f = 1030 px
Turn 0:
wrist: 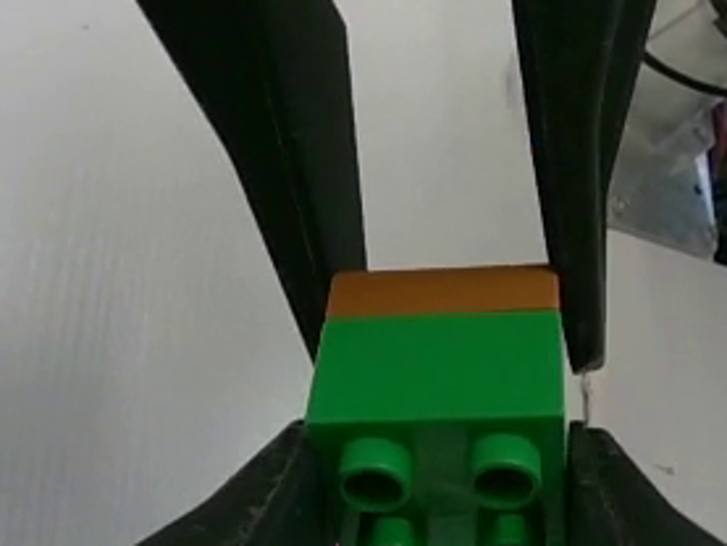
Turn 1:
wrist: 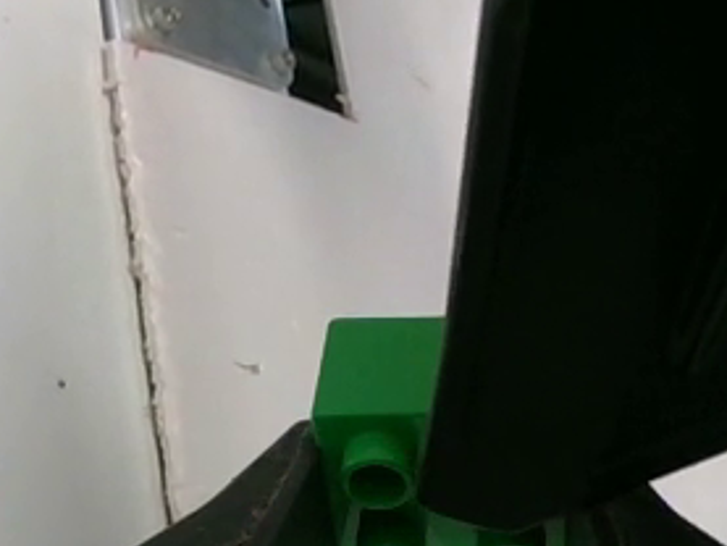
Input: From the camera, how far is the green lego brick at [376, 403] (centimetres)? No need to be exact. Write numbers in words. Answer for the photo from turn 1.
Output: thirteen centimetres
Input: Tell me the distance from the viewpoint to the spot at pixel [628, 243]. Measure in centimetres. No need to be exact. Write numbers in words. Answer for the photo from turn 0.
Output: fifty-one centimetres
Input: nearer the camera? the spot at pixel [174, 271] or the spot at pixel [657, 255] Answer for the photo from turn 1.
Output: the spot at pixel [657, 255]
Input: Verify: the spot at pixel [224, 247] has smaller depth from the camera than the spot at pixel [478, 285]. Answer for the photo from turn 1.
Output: nope
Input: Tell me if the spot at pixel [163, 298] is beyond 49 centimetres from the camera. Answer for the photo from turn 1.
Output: nope
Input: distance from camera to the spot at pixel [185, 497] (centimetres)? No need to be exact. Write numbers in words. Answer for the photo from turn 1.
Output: thirty-four centimetres
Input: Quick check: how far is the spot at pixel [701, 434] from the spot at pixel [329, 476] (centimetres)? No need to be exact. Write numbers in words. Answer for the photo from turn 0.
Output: thirty-nine centimetres
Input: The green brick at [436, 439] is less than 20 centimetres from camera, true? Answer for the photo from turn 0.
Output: yep
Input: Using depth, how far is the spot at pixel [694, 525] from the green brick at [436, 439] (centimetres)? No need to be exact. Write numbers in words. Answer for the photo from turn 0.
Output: four centimetres
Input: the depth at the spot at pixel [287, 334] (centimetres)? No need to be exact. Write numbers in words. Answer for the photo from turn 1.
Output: forty-one centimetres
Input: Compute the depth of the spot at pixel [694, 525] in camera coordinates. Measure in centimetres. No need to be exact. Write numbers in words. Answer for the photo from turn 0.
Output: ten centimetres
